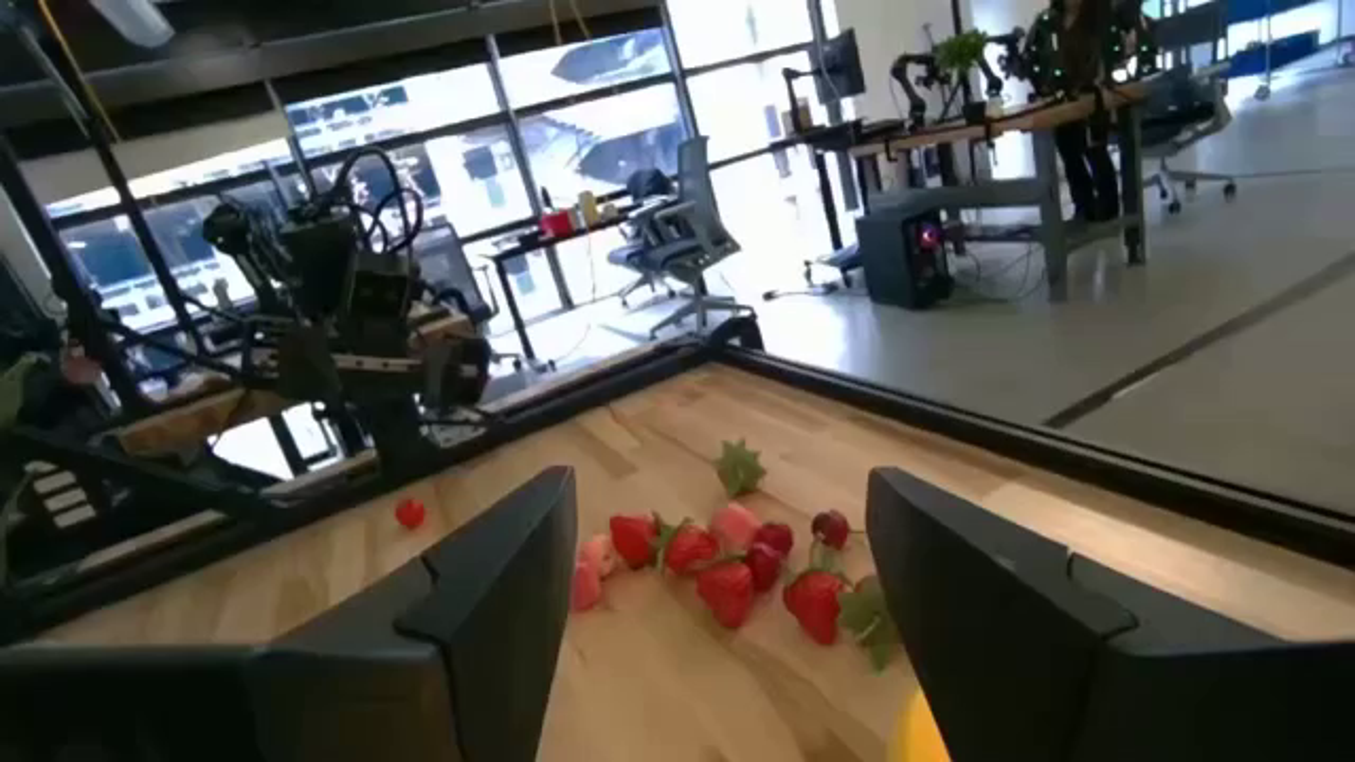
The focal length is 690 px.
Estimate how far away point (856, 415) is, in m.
0.588
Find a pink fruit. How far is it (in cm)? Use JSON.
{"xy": [735, 525], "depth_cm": 43.4}
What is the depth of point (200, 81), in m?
4.261
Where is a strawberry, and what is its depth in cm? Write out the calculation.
Pixel: (727, 578)
Opposite edges: (725, 561), (725, 625)
Size in pixels = 625 − 561 = 64 px
Real size ≈ 3.3 cm
Depth = focal length × real size / size in pixels = 690 × 3.3 / 64 = 35.6 cm
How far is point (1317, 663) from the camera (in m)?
0.044
